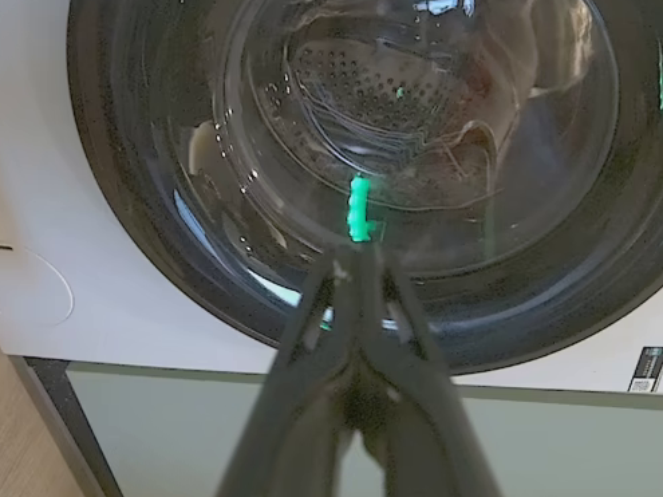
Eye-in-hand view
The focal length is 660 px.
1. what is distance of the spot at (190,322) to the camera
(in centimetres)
Roughly 66.4 cm
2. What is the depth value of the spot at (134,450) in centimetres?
Roughly 87.6 cm
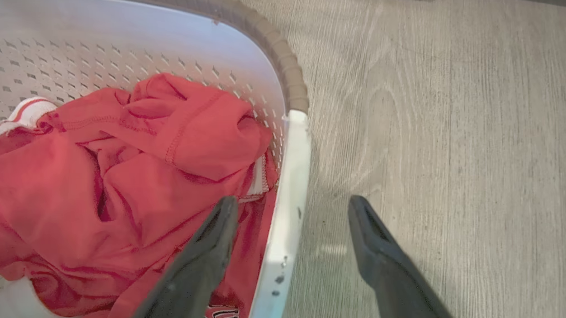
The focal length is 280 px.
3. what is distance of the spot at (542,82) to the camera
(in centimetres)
Roughly 31.3 cm
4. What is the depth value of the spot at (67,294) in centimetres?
Roughly 20.8 cm
